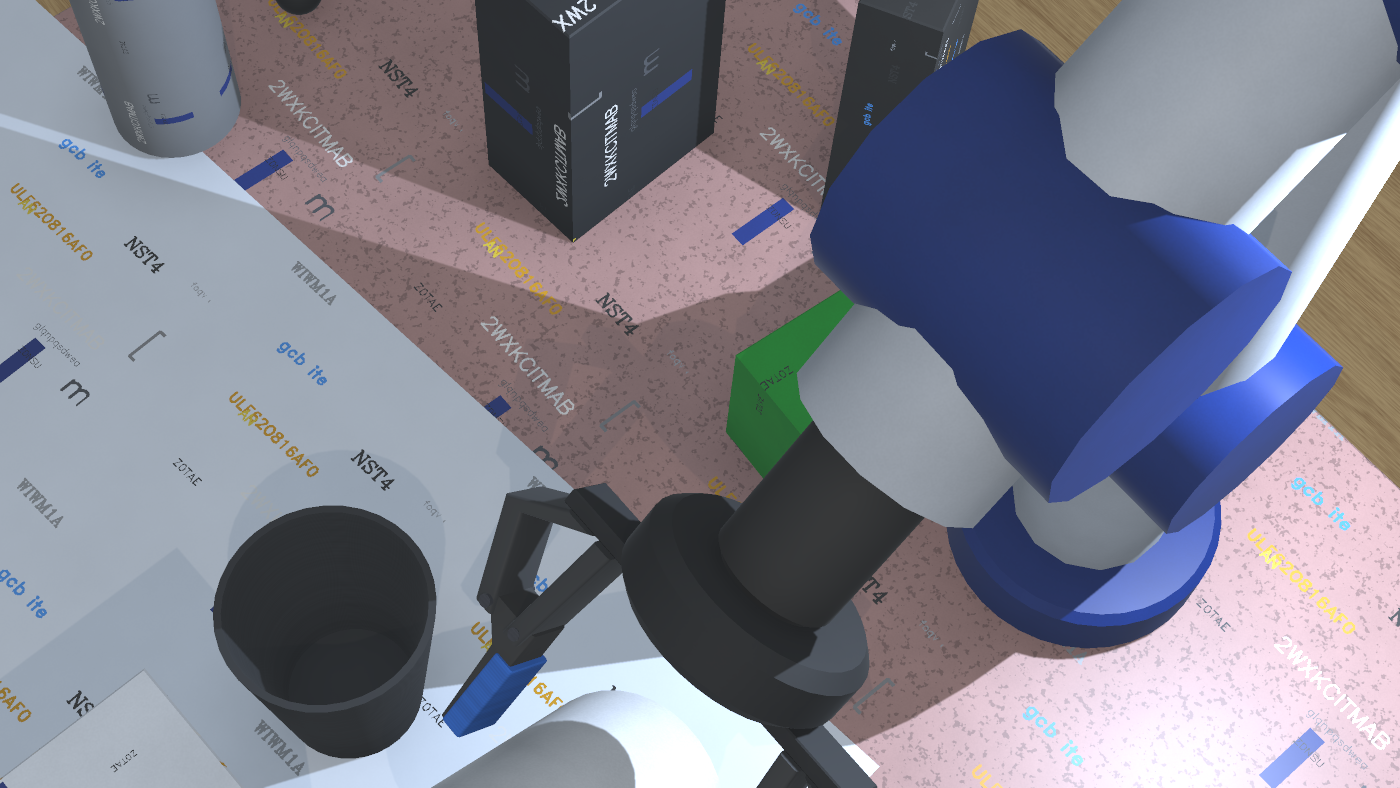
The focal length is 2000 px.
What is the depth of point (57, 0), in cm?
202.7
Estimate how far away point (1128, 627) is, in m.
0.862
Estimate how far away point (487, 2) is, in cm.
86.4
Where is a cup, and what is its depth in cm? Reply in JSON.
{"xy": [330, 626], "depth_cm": 86.2}
